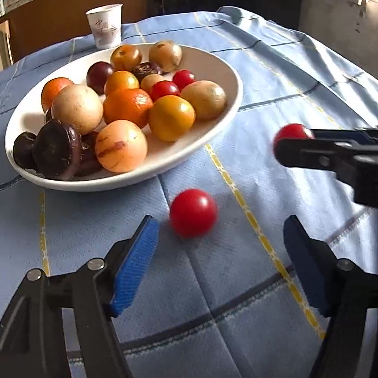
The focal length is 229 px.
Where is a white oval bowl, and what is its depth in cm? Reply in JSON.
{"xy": [236, 92], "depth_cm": 20.0}
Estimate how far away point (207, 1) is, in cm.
104.4
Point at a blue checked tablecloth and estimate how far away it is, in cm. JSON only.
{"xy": [260, 307], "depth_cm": 11.7}
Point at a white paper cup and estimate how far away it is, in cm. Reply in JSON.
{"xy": [105, 26], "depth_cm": 33.2}
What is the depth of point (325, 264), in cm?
7.2
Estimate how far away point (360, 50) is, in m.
1.136
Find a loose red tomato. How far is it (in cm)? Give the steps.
Position in the image: (193, 213)
Edges: (193, 188), (193, 238)
Span in the image = 238 - 188 = 50 px
Real span ≈ 3.1 cm
Depth = focal length * real span / span in the image = 229 * 3.1 / 50 = 14.2 cm
